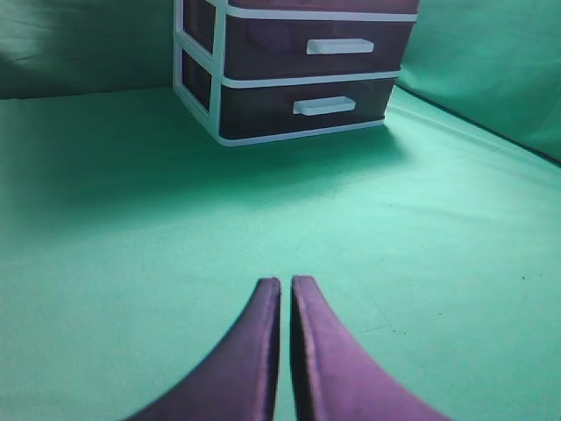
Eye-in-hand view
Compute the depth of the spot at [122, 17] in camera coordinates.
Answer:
Somewhere near 71.8 cm.
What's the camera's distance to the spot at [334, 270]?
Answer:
The camera is 46.4 cm from the spot at [334, 270].
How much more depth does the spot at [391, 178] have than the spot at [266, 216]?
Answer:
That's about 12.3 cm.
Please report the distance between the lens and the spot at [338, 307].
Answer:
The depth is 42.2 cm.
